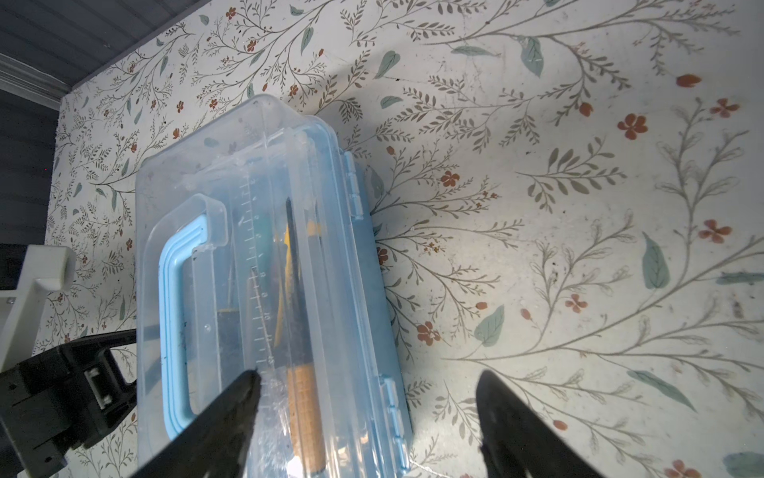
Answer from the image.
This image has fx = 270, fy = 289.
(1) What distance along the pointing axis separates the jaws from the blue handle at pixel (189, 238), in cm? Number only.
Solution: 9.3
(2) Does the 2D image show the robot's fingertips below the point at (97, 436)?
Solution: no
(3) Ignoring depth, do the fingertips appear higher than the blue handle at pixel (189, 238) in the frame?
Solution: no
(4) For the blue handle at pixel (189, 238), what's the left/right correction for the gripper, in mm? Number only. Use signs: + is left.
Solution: 113
